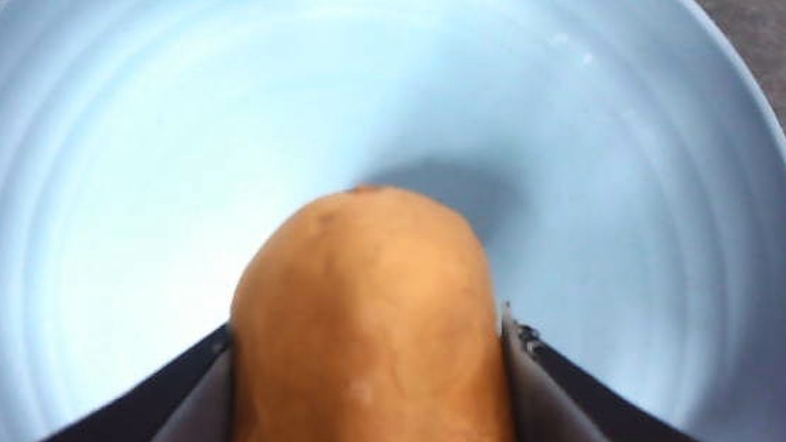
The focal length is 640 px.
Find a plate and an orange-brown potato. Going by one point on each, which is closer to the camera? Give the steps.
Plate: pixel (243, 45), depth ~ 15.7 cm
Orange-brown potato: pixel (373, 398), depth ~ 9.4 cm
Comparison: 9.4 < 15.7
Answer: orange-brown potato
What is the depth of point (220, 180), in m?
0.162
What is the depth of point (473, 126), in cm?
15.6
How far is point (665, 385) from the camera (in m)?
0.154
